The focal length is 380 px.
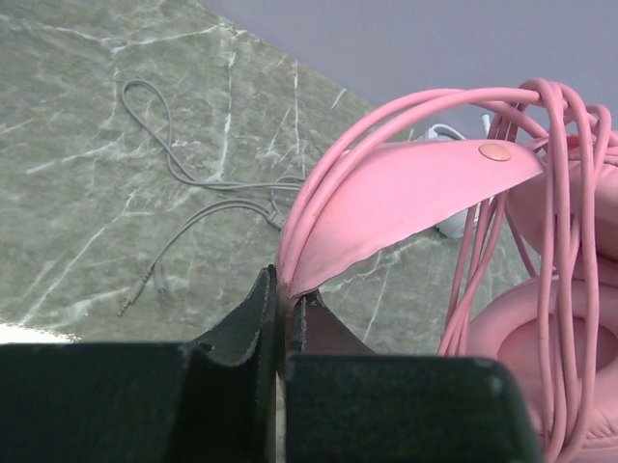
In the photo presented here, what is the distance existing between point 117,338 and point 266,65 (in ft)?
1.36

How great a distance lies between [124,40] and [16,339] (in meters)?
0.34

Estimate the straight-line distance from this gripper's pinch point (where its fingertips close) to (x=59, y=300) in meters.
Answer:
0.25

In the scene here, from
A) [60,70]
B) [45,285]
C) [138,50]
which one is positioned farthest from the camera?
[138,50]

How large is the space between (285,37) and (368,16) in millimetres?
124

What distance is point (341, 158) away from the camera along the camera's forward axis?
0.443 feet

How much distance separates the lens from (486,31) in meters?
0.52

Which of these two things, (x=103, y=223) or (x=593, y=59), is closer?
(x=103, y=223)

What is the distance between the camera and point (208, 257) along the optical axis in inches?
15.18

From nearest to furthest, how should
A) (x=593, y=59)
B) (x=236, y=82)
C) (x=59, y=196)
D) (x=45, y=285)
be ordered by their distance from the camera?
(x=45, y=285), (x=59, y=196), (x=236, y=82), (x=593, y=59)

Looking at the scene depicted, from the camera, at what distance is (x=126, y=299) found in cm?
32.9

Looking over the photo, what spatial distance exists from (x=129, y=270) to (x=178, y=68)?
10.40 inches

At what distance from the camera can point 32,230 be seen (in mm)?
314

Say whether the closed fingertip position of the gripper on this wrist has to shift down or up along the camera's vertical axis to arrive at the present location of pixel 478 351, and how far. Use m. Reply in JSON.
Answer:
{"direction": "down", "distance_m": 0.044}

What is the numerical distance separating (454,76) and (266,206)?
37.9cm

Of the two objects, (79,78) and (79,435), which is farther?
(79,78)

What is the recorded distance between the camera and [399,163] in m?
0.14

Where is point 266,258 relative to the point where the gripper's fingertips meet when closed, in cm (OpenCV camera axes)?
(-3.9, 1.0, 27.0)

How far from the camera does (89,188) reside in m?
0.35

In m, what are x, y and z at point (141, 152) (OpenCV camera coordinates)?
(-0.173, -0.084, 0.391)

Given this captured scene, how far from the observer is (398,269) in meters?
0.52

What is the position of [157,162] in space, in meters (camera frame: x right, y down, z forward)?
(-0.158, -0.075, 0.397)

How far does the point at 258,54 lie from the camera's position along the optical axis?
1.785 ft

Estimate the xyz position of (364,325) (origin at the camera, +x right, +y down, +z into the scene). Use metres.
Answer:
(0.068, 0.110, 0.454)

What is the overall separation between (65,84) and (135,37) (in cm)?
11.4

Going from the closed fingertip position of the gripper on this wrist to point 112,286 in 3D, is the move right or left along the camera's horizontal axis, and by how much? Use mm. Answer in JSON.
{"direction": "left", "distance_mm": 165}

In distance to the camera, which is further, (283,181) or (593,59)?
(593,59)
